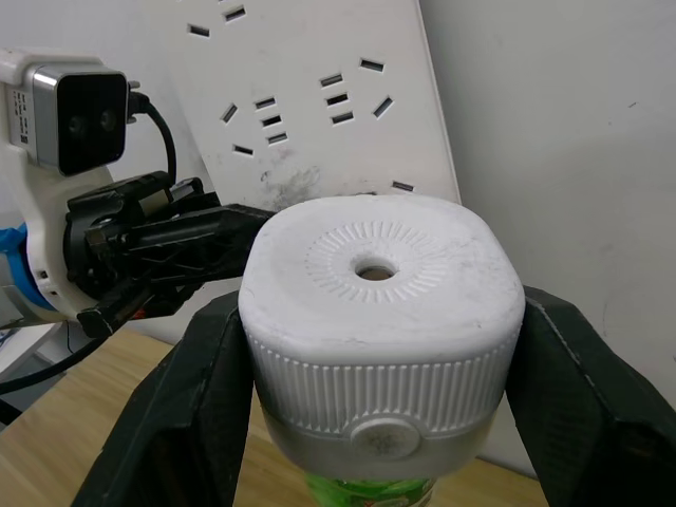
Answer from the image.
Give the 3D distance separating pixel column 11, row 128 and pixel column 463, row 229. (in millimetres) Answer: About 175 mm
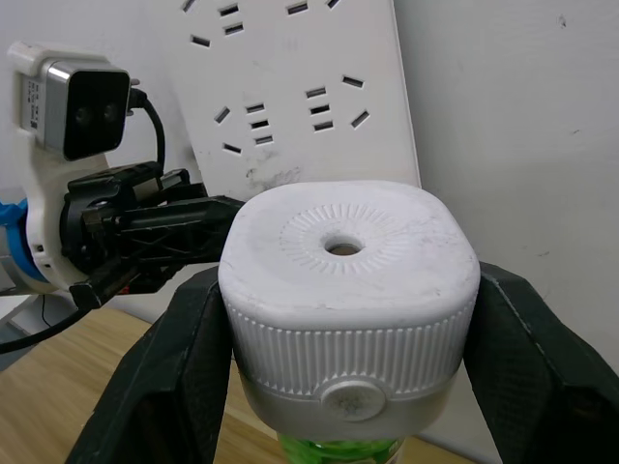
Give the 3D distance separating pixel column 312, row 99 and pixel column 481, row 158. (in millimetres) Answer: About 114 mm
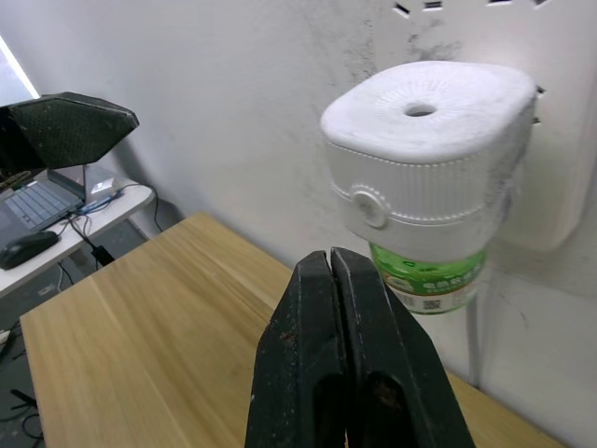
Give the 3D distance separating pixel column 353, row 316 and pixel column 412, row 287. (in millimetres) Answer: About 80 mm
